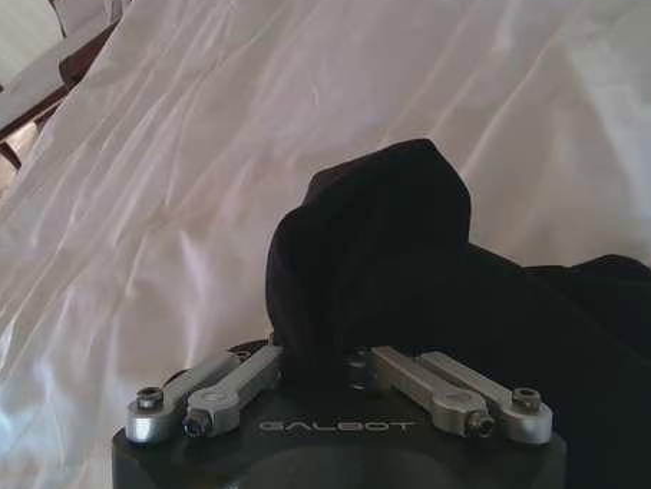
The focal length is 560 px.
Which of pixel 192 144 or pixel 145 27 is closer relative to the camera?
pixel 192 144

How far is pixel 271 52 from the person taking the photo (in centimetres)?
61.9

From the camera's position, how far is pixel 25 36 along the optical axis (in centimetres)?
375.3

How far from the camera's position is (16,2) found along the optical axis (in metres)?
3.565

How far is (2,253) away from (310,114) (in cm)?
48.7

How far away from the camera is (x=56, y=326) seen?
49.5 cm

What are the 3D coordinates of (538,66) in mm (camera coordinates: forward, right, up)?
(372, 140, 118)

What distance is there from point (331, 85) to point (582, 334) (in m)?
0.340

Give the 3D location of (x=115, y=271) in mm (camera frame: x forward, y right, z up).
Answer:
(497, -190, -25)

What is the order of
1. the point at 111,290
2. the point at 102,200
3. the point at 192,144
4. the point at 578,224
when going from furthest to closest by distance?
the point at 102,200 → the point at 192,144 → the point at 111,290 → the point at 578,224

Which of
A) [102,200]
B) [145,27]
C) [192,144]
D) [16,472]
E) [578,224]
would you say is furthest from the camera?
[145,27]

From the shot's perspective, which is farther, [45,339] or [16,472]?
[45,339]

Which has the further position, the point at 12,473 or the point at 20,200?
the point at 20,200

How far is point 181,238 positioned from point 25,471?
211 mm

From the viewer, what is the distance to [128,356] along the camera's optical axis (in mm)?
417

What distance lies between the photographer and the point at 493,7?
0.439 meters

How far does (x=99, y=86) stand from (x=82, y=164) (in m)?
0.278

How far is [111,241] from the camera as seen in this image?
55.5 centimetres

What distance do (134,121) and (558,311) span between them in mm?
667

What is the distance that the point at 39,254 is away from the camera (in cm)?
67.1

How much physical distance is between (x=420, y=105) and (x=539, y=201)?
0.149m

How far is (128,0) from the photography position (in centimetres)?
275.6

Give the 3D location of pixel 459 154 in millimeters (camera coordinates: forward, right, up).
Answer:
(366, 86, 59)
